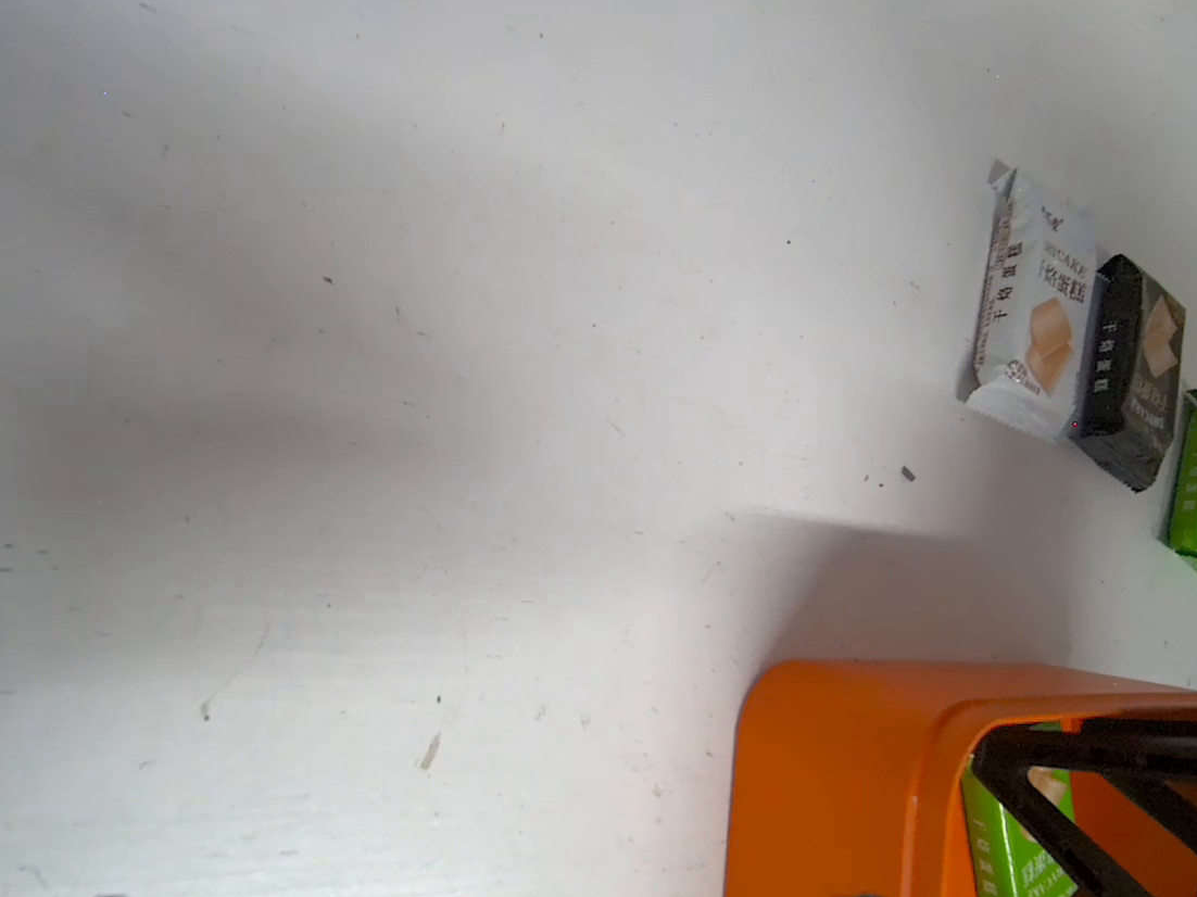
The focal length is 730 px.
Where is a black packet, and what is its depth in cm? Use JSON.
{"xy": [1123, 429], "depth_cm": 28.9}
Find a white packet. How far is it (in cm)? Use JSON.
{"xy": [1043, 248], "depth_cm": 26.3}
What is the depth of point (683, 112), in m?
0.203
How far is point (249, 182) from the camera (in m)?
0.150
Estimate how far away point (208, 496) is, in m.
0.147
